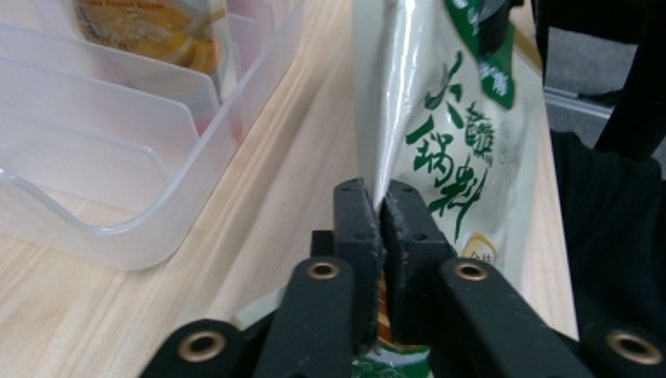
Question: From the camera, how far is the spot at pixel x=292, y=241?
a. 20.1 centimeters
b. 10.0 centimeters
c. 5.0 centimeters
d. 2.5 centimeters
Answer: a

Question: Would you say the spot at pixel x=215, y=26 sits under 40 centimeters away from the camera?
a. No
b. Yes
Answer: b

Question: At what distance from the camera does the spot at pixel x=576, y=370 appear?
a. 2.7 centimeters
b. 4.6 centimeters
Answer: b

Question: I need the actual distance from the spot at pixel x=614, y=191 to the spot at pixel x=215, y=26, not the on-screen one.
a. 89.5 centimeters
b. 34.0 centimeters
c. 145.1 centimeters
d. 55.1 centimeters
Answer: b

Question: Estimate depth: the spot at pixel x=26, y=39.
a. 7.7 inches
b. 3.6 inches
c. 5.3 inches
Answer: a

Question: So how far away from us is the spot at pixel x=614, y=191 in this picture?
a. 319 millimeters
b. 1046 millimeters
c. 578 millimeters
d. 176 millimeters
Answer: a

